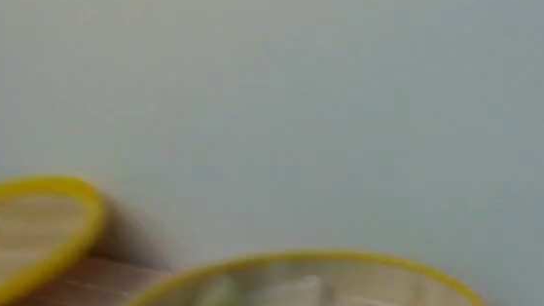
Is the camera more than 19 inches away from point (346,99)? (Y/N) Y
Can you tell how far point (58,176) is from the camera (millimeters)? Approx. 900 millimeters
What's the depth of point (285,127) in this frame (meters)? Approx. 0.760 meters
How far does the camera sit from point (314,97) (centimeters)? Approx. 73.7 centimeters
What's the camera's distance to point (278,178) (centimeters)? Approx. 77.8 centimeters
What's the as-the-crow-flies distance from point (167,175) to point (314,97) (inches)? Approx. 7.0 inches
